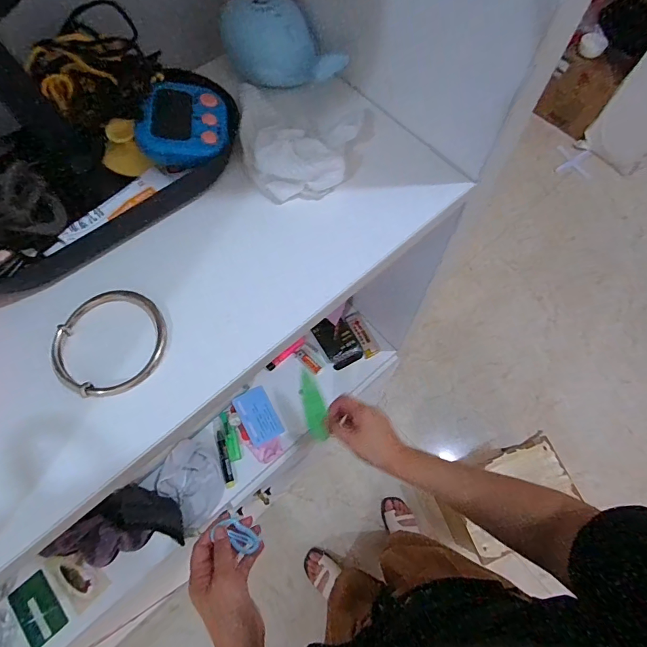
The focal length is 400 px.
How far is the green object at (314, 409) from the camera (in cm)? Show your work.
Opposite edges: (304, 368), (321, 441)
Actual size across the line of sight ≈ 10.5 cm
Size in pixels = sqrt((321 - 304)^2 + (441 - 368)^2) = 75 px
Depth = focal length * actual size / size in pixels = 400 * 10.5 / 75 = 56.0 cm
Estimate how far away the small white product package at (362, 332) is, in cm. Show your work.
Opposite edges: (350, 312), (374, 356)
Actual size across the line of sight ≈ 8.5 cm
Size in pixels = sqrt((374 - 350)^2 + (356 - 312)^2) = 50 px
Depth = focal length * actual size / size in pixels = 400 * 8.5 / 50 = 68.0 cm
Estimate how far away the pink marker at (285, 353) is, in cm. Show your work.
Opposite edges: (266, 369), (306, 339)
Actual size across the line of sight ≈ 8.5 cm
Size in pixels = sqrt((306 - 266)^2 + (369 - 339)^2) = 50 px
Depth = focal length * actual size / size in pixels = 400 * 8.5 / 50 = 68.0 cm
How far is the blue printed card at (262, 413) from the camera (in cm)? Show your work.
Opposite edges: (245, 391), (271, 441)
Actual size across the line of sight ≈ 9.1 cm
Size in pixels = sqrt((271 - 245)^2 + (441 - 391)^2) = 56 px
Depth = focal length * actual size / size in pixels = 400 * 9.1 / 56 = 65.0 cm
